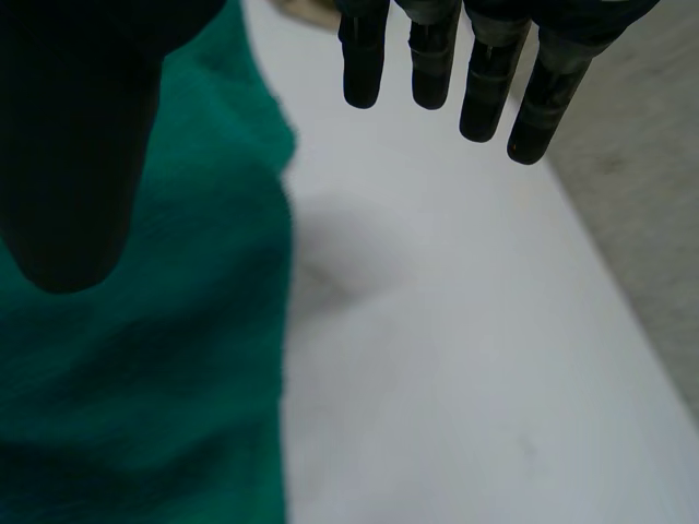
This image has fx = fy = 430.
Which of these is closer to the viewer: point 425,328 or point 616,324?
A: point 425,328 B: point 616,324
A
Tell which is farther away: point 472,435 or point 459,36.
A: point 472,435 B: point 459,36
B
is point 639,260 more distant from the lens than point 322,153
A: Yes B: No
A
